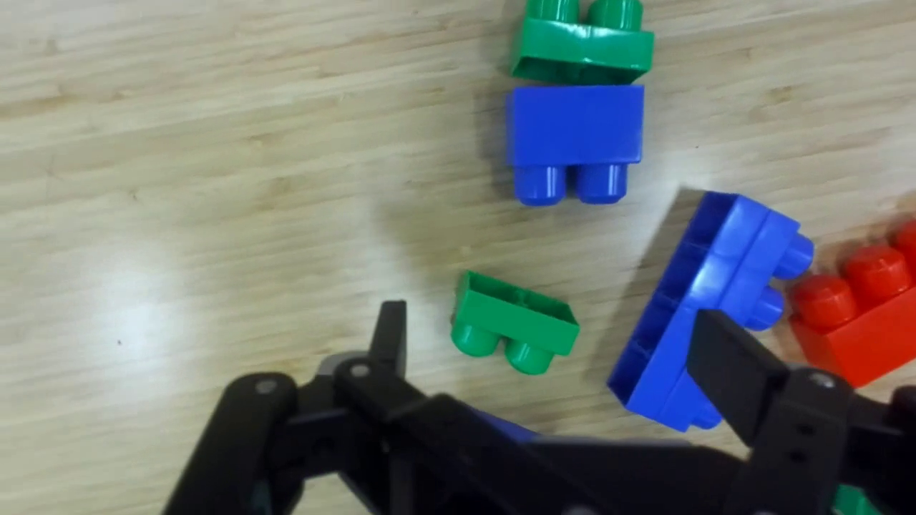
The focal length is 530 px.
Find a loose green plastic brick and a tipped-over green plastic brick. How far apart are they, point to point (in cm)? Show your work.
Loose green plastic brick: at (583, 50), depth ≈ 24.7 cm
Tipped-over green plastic brick: at (515, 318), depth ≈ 26.9 cm
Offset in the image plane ≈ 13.2 cm
Depth offset = 26.9 - 24.7 = 2.2 cm
Total distance = sqrt(offset in the image plane^2 + depth offset^2) = sqrt(13.2^2 + 2.2^2) = 13.4 cm
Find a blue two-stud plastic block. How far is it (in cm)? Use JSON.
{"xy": [577, 129], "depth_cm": 25.5}
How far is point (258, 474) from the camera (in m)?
0.084
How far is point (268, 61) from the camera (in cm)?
27.0
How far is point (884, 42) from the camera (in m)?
0.283
